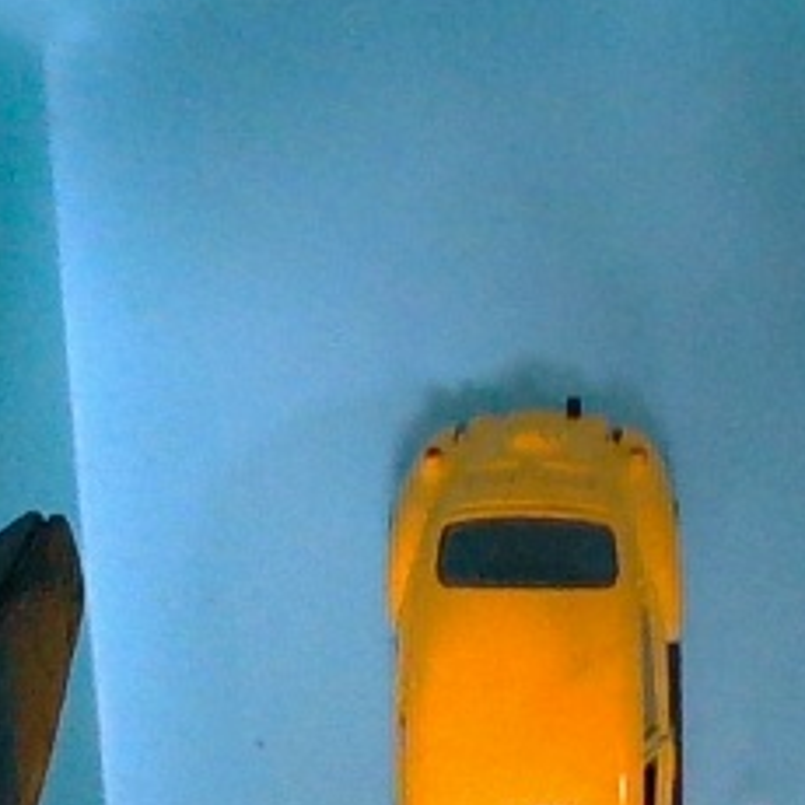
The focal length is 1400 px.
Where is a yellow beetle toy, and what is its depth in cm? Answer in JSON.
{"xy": [537, 740], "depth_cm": 19.2}
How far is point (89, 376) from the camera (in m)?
0.25
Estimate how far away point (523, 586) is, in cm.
19.9
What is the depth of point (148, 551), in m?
0.24
